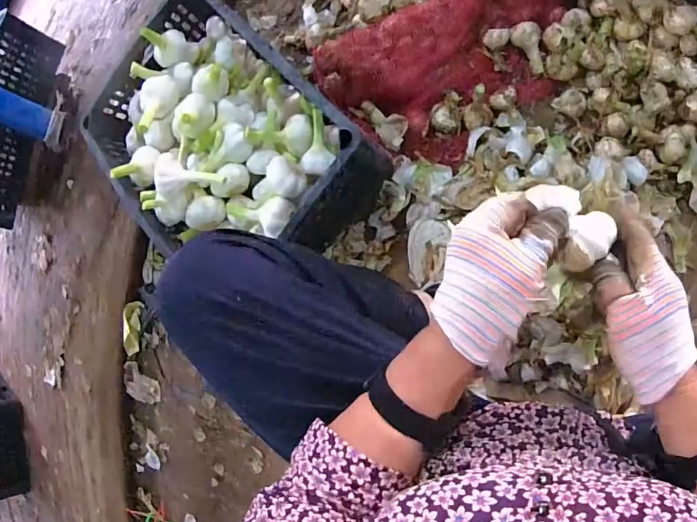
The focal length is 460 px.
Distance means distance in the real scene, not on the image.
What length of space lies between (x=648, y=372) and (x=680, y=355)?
28 millimetres

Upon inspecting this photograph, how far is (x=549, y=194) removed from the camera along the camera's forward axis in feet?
1.007

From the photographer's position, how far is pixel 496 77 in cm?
67.8

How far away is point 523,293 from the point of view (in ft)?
0.943

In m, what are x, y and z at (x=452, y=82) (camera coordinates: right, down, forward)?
(0.154, -0.287, 0.675)

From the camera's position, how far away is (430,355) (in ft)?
1.015

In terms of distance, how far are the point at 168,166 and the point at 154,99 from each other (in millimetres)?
111

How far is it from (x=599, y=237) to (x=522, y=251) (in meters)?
0.074

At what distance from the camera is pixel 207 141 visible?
1.976ft

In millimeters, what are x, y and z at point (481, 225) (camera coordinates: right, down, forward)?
(92, -25, 303)

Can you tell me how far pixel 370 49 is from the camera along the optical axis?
0.713 m

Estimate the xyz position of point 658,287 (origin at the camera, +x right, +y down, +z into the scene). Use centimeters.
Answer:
(21.5, 2.1, 26.5)

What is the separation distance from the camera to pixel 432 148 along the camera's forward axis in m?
0.711

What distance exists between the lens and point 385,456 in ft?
1.028

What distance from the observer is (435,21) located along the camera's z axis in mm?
652
